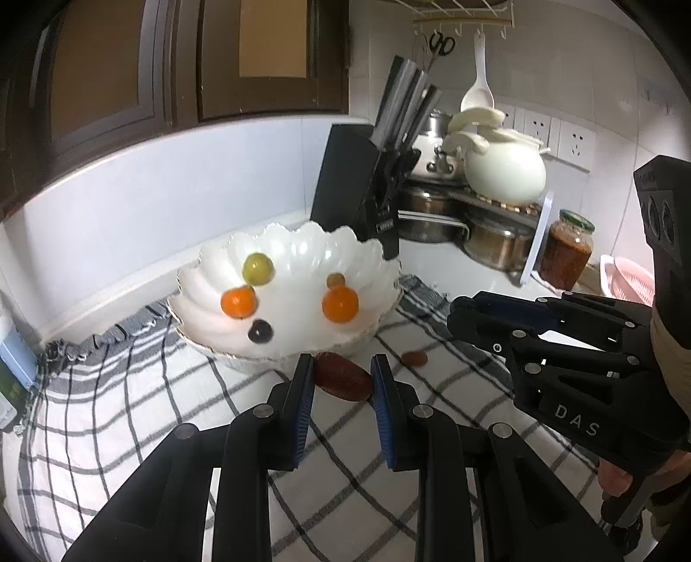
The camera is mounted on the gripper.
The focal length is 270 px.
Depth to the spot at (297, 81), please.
41.9 cm
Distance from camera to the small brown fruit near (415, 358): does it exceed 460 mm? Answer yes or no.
No
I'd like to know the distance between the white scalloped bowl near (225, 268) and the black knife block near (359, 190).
23.0 cm
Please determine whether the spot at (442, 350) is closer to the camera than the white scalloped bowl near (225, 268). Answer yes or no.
Yes
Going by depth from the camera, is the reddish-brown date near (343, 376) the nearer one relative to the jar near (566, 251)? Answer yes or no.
Yes
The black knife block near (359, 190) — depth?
36.8 cm
